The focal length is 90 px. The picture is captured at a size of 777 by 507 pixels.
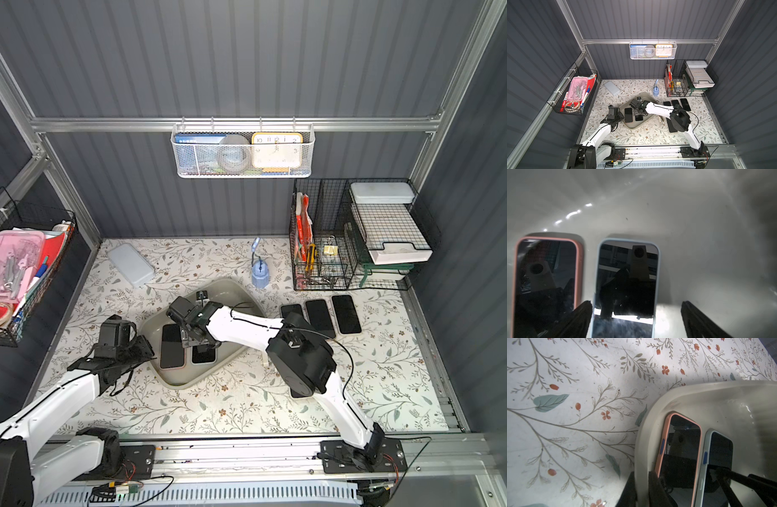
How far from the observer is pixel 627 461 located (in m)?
0.128

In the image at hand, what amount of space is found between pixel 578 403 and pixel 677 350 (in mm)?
190

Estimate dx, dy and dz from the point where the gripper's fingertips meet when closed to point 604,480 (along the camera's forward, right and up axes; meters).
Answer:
(0.021, -0.046, -0.017)

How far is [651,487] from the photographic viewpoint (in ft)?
0.240

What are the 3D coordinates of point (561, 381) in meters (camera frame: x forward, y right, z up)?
(0.110, -0.093, 0.045)

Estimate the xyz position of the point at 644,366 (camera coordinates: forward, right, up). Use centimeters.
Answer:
(15.1, 0.5, 8.3)

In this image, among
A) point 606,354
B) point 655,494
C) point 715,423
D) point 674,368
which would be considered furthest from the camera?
point 715,423

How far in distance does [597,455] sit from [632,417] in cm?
6.3

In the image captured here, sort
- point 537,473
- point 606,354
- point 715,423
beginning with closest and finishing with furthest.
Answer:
point 537,473
point 606,354
point 715,423

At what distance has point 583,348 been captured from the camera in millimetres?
121

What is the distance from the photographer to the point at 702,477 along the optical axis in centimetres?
15.7

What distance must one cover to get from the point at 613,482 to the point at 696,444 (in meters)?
0.137

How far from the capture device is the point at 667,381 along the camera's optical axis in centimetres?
16.5

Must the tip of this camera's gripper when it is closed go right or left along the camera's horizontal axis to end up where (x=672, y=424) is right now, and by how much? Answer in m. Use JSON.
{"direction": "right", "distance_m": 0.047}

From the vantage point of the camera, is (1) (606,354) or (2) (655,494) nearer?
(2) (655,494)

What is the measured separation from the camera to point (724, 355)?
9.23 inches

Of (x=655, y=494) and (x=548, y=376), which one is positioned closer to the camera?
(x=655, y=494)

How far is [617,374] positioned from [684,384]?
0.125 meters

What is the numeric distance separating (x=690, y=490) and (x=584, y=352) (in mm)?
232

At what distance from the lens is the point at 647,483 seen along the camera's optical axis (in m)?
0.078

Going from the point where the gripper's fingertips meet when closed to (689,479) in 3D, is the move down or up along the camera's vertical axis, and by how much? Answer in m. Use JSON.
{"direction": "down", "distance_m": 0.031}

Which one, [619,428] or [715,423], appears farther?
[715,423]

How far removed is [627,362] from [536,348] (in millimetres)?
102

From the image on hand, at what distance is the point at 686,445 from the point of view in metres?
0.149

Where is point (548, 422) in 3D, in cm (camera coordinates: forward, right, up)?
(10.3, -10.2, 0.0)

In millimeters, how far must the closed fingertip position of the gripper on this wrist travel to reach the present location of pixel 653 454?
42

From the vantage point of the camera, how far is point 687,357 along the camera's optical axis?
0.616 ft
